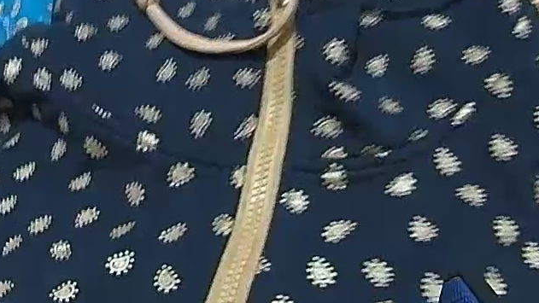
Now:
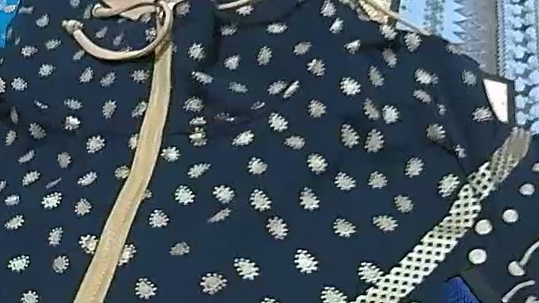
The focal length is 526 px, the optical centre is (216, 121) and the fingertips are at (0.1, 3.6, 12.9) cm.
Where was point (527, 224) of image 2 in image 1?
out of view
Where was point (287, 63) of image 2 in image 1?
[453, 74]
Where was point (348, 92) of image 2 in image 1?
out of view
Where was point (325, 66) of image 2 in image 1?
[511, 85]
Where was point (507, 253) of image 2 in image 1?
out of view
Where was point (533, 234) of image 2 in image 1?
out of view
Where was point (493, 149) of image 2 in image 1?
out of view
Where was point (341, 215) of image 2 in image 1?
out of view
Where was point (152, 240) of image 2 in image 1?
out of view
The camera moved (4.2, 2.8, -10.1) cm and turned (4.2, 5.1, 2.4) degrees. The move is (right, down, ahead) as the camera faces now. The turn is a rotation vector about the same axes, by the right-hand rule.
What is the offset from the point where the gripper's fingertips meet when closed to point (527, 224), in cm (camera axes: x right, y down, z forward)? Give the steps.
Match in image 1: out of view, so can't triangulate
Depth by eye ≈ 23.0 cm
Right of the camera ≈ 15.8 cm
Down from the camera ≈ 5.3 cm
From the fingertips = (right, down, depth) − fingertips = (15.8, 5.3, 23.0) − (0.1, 3.6, 12.9) = (15.7, 1.7, 10.1) cm
Between the fingers? no
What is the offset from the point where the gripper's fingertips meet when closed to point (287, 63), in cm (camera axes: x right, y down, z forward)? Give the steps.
Match in image 1: (453, 74)
Lens distortion: too large to triangulate
Depth by eye ≈ 32.7 cm
Right of the camera = (x − centre x) × depth / focal length = (287 − 216) × 32.7 / 526 = 4.4 cm
Down from the camera = (y − centre y) × depth / focal length = (63 − 121) × 32.7 / 526 = -3.6 cm
From the fingertips = (right, down, depth) − fingertips = (4.4, -3.6, 32.7) − (0.1, 3.6, 12.9) = (4.3, -7.2, 19.8) cm
Between the fingers? no
